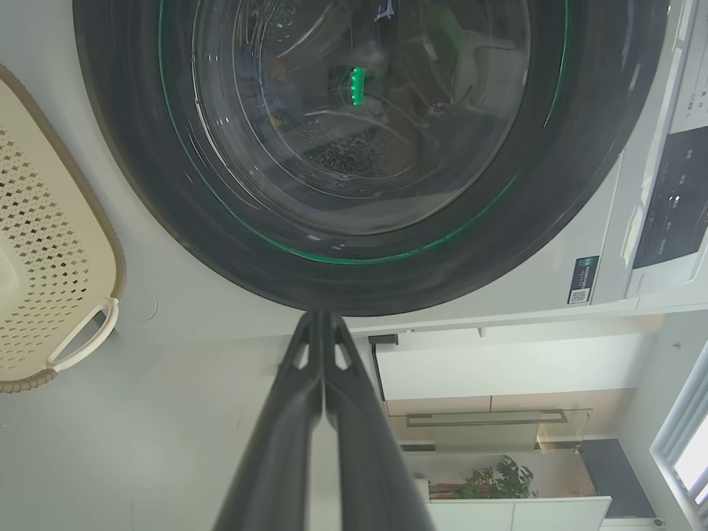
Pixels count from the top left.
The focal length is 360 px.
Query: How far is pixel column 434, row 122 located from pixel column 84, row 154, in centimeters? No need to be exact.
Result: 35 cm
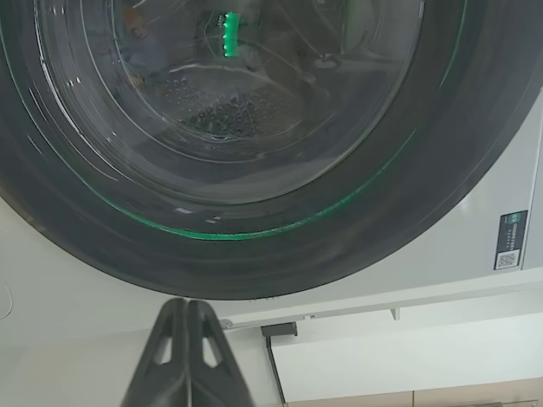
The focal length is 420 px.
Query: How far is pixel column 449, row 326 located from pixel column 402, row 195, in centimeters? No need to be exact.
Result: 305 cm
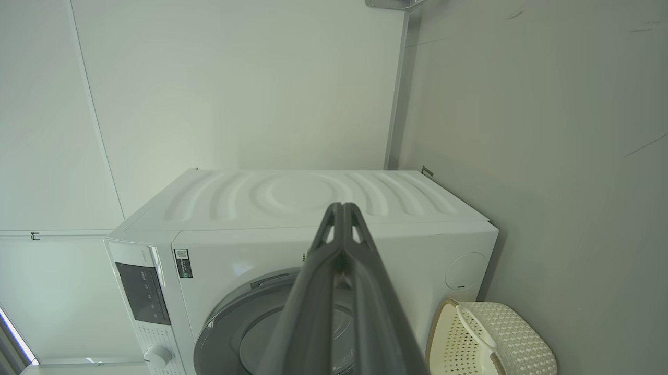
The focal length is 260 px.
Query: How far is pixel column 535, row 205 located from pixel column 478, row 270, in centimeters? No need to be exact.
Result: 17 cm
